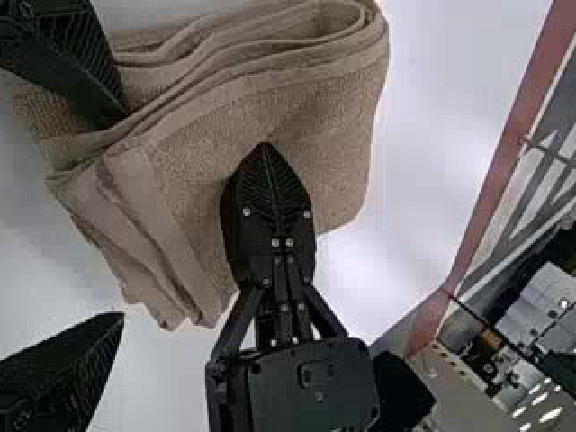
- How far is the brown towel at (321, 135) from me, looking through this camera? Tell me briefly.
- About 24.5 cm from the camera.
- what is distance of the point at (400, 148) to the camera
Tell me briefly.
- 39.7 cm.
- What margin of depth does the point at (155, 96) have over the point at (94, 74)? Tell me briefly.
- Close to 2.9 cm.
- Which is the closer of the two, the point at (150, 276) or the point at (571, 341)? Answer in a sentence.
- The closer one is the point at (150, 276).
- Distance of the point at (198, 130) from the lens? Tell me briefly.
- Approximately 20.3 cm.
